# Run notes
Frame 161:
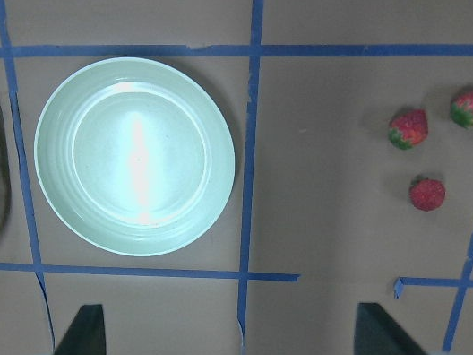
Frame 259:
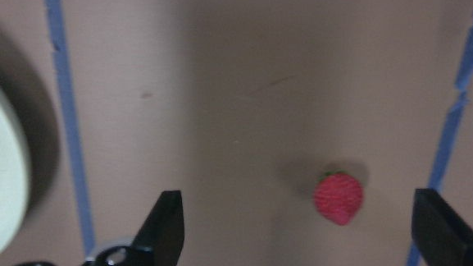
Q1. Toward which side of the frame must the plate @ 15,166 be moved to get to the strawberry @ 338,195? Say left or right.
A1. Right

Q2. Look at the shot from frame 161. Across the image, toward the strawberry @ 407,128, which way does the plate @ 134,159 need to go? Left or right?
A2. Right

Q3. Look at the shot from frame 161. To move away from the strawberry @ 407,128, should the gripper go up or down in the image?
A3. Down

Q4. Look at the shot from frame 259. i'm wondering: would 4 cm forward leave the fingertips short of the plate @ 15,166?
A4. Yes

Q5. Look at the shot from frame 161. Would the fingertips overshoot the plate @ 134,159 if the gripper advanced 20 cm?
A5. No

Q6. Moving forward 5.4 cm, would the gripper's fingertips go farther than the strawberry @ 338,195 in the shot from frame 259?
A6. No

